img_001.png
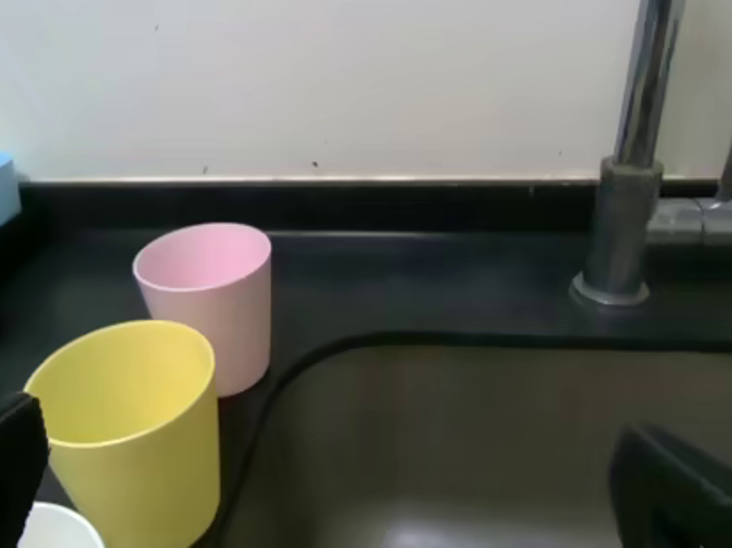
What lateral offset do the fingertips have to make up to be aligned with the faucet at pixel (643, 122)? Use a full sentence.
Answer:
Measured sideways from the fingers, the position of the faucet at pixel (643, 122) is 18.1 centimeters to the right.
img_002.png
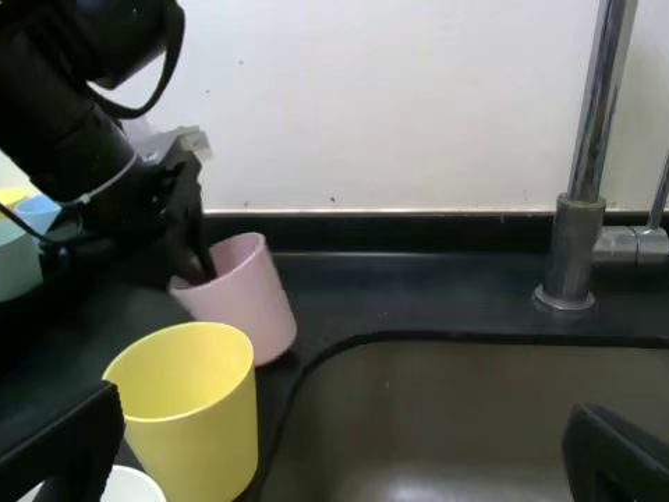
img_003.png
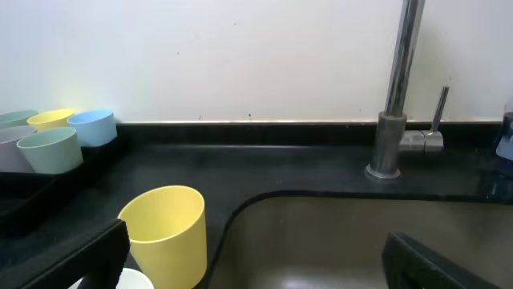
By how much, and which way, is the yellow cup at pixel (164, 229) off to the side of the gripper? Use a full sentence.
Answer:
The lateral move that lines the hand up with the yellow cup at pixel (164, 229) is 9.5 centimeters to the left.
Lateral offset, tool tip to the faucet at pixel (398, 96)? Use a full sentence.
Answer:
To be in line with the faucet at pixel (398, 96), the fingertips should slide 18.2 centimeters to the right.
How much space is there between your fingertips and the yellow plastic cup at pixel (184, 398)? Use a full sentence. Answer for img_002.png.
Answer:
Measured from the fingertips, the yellow plastic cup at pixel (184, 398) is 19.7 centimeters away.
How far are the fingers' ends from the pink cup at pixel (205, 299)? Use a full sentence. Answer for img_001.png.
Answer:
The gap from the gripper tips to the pink cup at pixel (205, 299) is around 20.9 centimeters.
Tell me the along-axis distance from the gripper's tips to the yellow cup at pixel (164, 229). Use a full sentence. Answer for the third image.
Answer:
The approach depth from the fingertips to the yellow cup at pixel (164, 229) is about 12.5 centimeters.
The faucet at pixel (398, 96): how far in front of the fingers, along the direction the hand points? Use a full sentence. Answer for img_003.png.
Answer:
The along-axis distance from the fingertips to the faucet at pixel (398, 96) works out to 26.4 centimeters.
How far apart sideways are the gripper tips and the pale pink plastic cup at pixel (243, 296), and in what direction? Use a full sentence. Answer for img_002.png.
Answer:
To be in line with the pale pink plastic cup at pixel (243, 296), the fingertips should slide 7.0 centimeters to the left.
